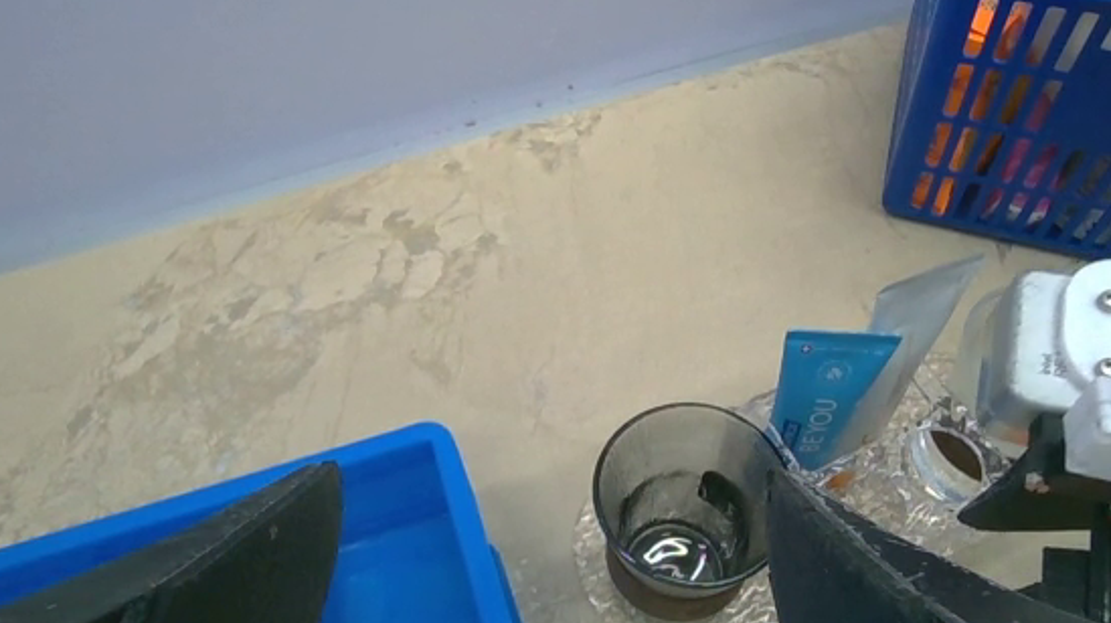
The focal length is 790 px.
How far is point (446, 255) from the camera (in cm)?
54.1
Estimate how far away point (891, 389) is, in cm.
36.0
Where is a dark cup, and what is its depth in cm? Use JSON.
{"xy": [682, 472], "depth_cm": 37.4}
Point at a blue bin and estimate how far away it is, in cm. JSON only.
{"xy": [1059, 132], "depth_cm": 45.6}
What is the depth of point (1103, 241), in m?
0.518
